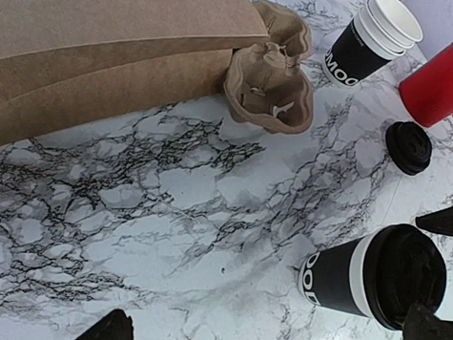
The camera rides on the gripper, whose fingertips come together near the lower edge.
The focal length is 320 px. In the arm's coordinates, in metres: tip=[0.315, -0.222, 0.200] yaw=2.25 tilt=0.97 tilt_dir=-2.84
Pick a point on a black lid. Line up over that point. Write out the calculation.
Black lid: at (407, 141)
Spot straight below the gripper: (162, 310)
Error right in the image ≈ 0.334 m
Error up in the image ≈ 0.232 m
Image right, in the arm's axes = (cos(yaw), sin(yaw)) = (cos(2.25), sin(2.25)) = (-0.628, 0.778)
Image up, in the arm's axes = (-sin(yaw), cos(yaw)) = (-0.778, -0.628)
Move = error right × image right + error up × image up = 0.334 × (-0.628, 0.778) + 0.232 × (-0.778, -0.628) = (-0.390, 0.114) m
Goal = tip + move = (0.315, -0.222) + (-0.390, 0.114) = (-0.075, -0.108) m
Distance to move = √((-0.390)² + 0.114²) = 0.406 m
Already lined up (within 0.02 m)? 0.406 ≥ 0.02, so no
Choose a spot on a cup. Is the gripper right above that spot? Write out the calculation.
Cup: at (374, 275)
Spot straight below the gripper: (162, 310)
Error right in the image ≈ 0.128 m
Error up in the image ≈ 0.025 m
Image right, in the arm's axes = (cos(yaw), sin(yaw)) = (cos(2.25), sin(2.25)) = (-0.628, 0.778)
Image up, in the arm's axes = (-sin(yaw), cos(yaw)) = (-0.778, -0.628)
Move = error right × image right + error up × image up = 0.128 × (-0.628, 0.778) + 0.025 × (-0.778, -0.628) = (-0.100, 0.084) m
Goal = tip + move = (0.315, -0.222) + (-0.100, 0.084) = (0.215, -0.138) m
Distance to move = √((-0.100)² + 0.084²) = 0.131 m
Lined up (within 0.02 m)? 0.131 ≥ 0.02, so no
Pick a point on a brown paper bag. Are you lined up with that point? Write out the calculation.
Brown paper bag: at (81, 22)
Spot straight below the gripper: (162, 310)
Error right in the image ≈ -0.103 m
Error up in the image ≈ 0.175 m
Image right, in the arm's axes = (cos(yaw), sin(yaw)) = (cos(2.25), sin(2.25)) = (-0.628, 0.778)
Image up, in the arm's axes = (-sin(yaw), cos(yaw)) = (-0.778, -0.628)
Move = error right × image right + error up × image up = -0.103 × (-0.628, 0.778) + 0.175 × (-0.778, -0.628) = (-0.071, -0.190) m
Goal = tip + move = (0.315, -0.222) + (-0.071, -0.190) = (0.244, -0.412) m
Distance to move = √((-0.071)² + (-0.190)²) = 0.203 m
Lined up (within 0.02 m)? 0.203 ≥ 0.02, so no
